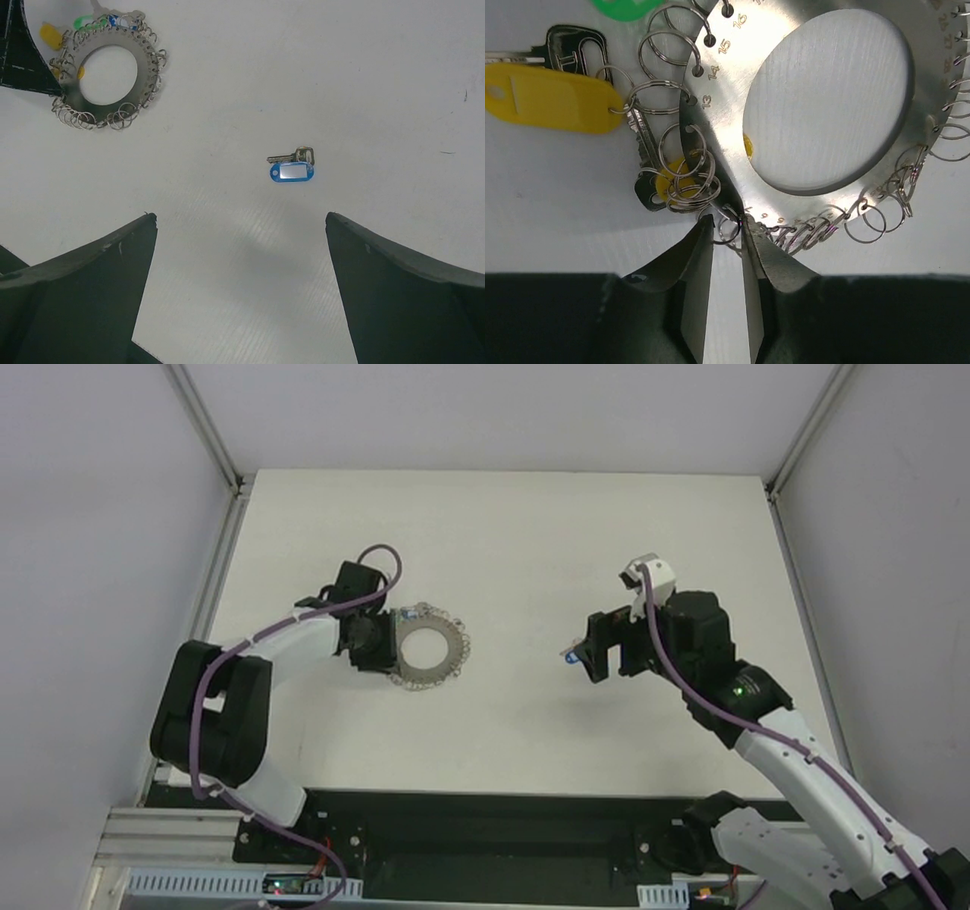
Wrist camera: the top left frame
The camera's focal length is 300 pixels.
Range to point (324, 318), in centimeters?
30.1
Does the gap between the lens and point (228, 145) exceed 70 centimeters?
No
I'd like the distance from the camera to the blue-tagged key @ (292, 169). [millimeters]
332
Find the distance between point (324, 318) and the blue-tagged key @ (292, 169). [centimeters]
16.0
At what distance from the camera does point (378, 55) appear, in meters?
0.344
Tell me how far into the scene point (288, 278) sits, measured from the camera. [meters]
0.314
